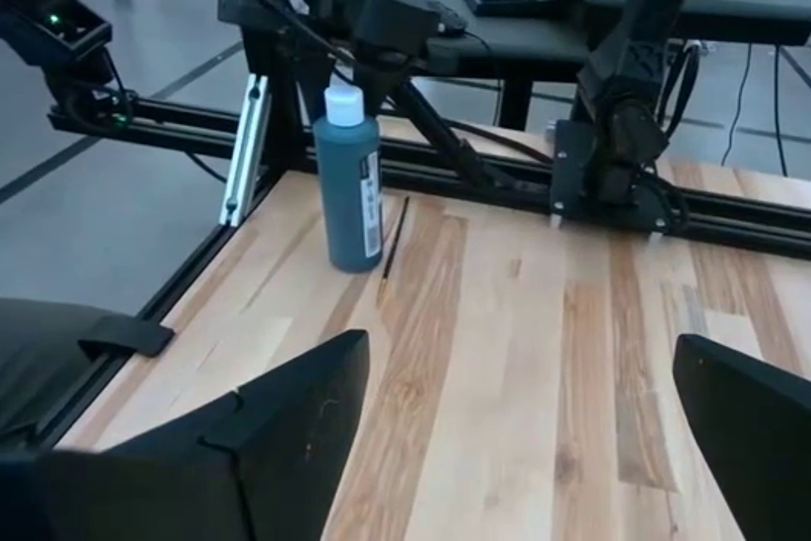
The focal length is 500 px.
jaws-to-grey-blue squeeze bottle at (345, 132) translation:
Left: 10.9 centimetres, up: 2.0 centimetres, forward: 28.7 centimetres.
